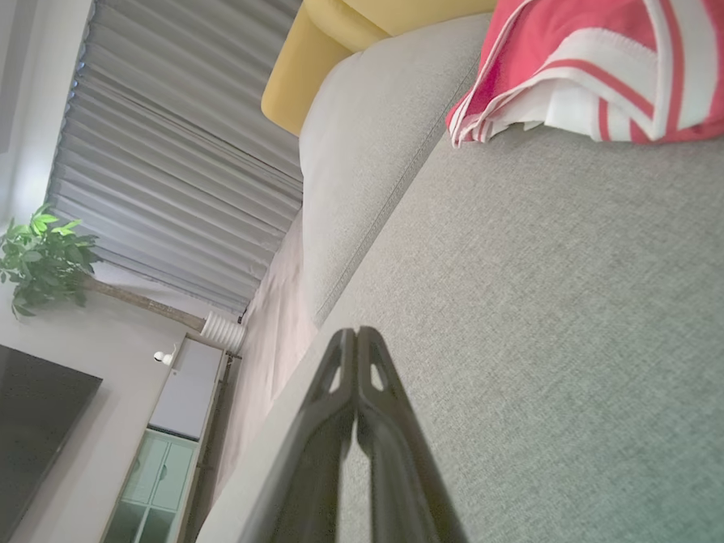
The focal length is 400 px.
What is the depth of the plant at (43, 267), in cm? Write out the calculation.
Actual size: about 80.0 cm
Edges: (28, 316), (59, 219)
Size in the image = sqrt((59 - 28)^2 + (316 - 219)^2) = 102 px
Depth = focal length * actual size / size in the image = 400 * 80.0 / 102 = 313.7 cm
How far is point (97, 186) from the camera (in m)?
3.538
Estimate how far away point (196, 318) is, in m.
3.612
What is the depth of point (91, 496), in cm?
221.0
